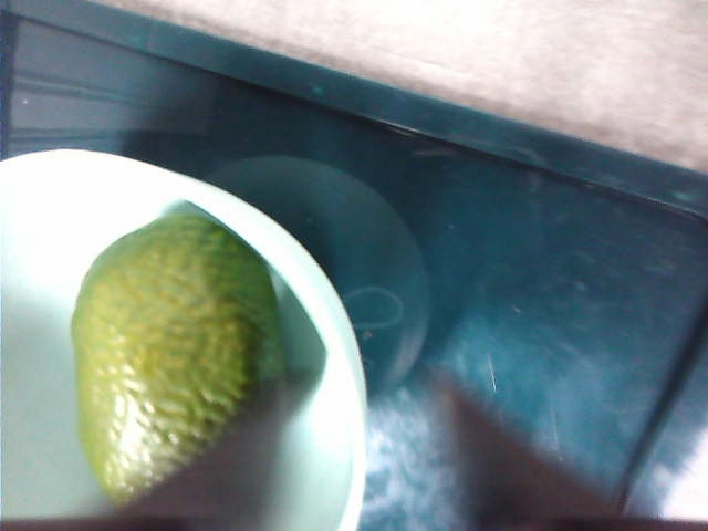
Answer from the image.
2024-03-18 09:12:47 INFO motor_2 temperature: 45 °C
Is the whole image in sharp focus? No, the gripper at the bottom is blurry
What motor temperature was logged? 45 °C
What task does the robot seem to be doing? Picking up or placing food at a bowl
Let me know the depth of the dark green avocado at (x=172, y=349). 11.0 centimetres
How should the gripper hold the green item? Gently, to avoid bruising it
